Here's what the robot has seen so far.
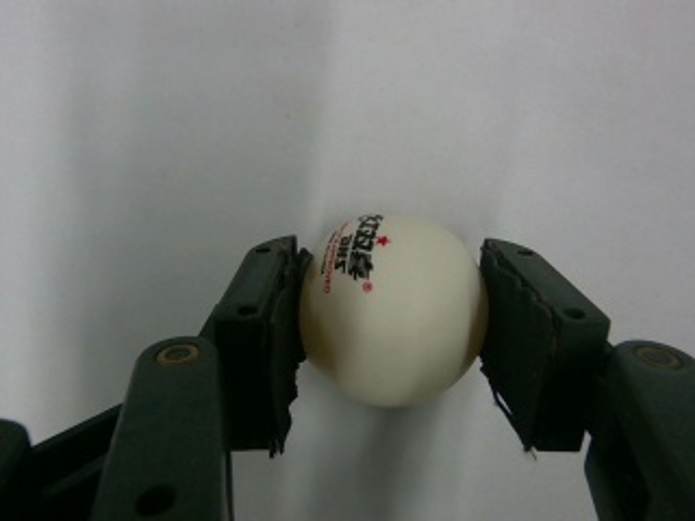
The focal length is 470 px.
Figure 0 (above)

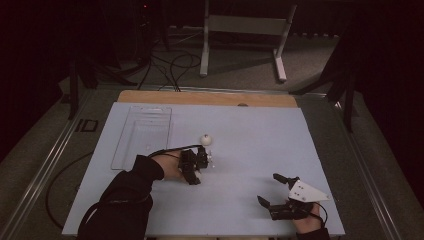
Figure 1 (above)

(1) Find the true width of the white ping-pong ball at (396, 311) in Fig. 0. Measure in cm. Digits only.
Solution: 3.2
